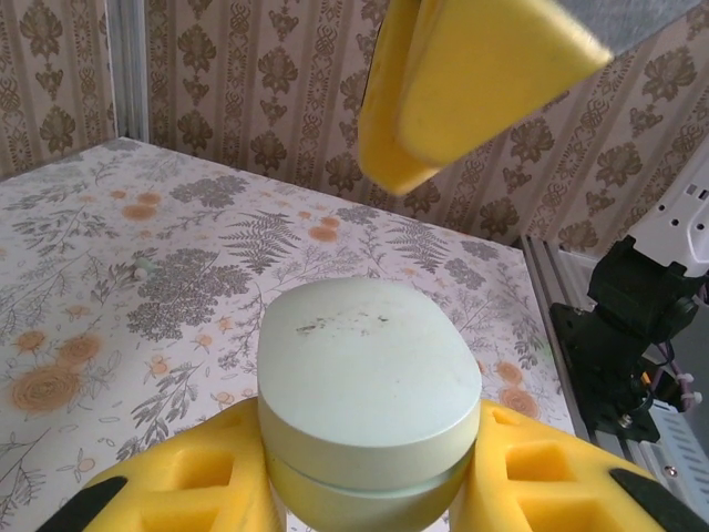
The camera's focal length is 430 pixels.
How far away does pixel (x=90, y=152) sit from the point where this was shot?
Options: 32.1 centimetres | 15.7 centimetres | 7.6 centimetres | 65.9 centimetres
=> 65.9 centimetres
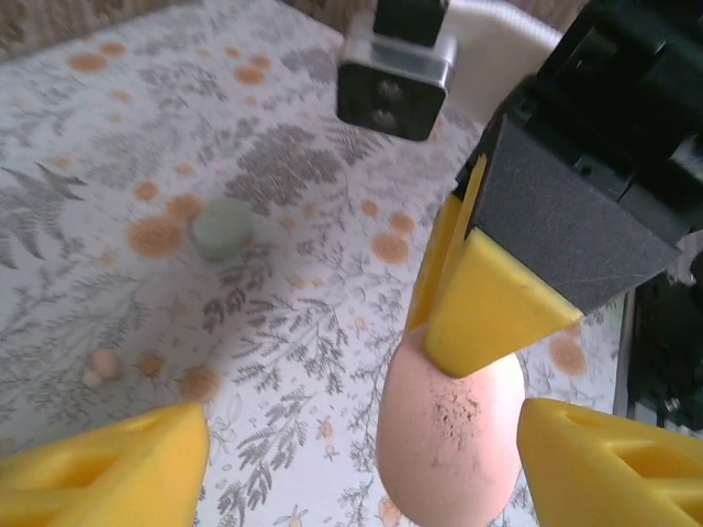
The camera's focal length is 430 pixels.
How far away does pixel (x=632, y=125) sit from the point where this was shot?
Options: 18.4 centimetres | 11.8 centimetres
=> 11.8 centimetres
